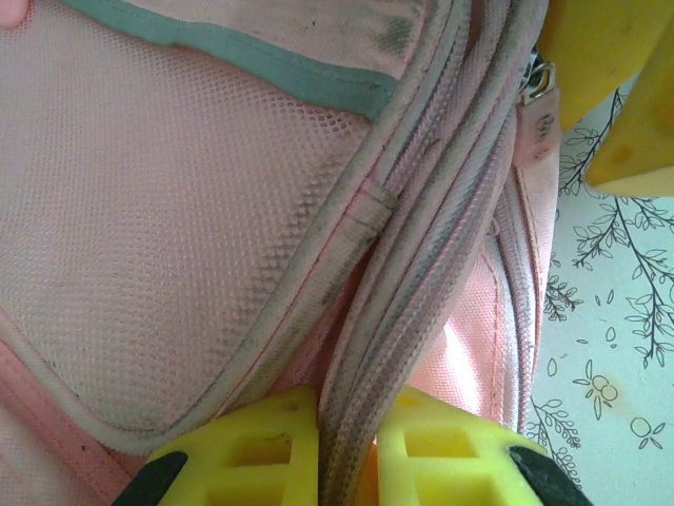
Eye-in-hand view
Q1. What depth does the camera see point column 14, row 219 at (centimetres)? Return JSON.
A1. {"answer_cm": 11.5}

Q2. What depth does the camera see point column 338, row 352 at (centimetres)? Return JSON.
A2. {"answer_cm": 7.4}

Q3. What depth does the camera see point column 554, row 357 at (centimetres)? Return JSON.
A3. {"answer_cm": 15.0}

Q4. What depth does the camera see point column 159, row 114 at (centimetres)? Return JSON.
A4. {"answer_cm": 10.5}

